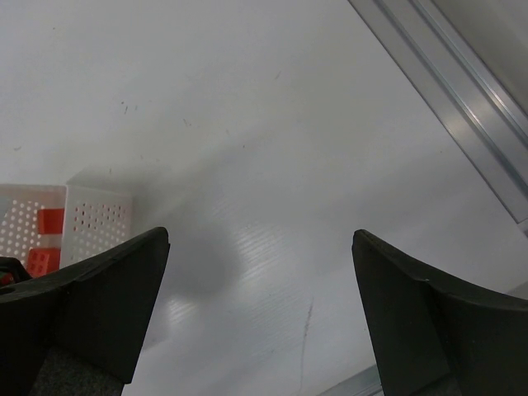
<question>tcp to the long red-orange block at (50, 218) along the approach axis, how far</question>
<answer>Approx. 0.145 metres</answer>
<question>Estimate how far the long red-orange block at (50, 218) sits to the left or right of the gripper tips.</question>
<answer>Left by 0.261 metres</answer>
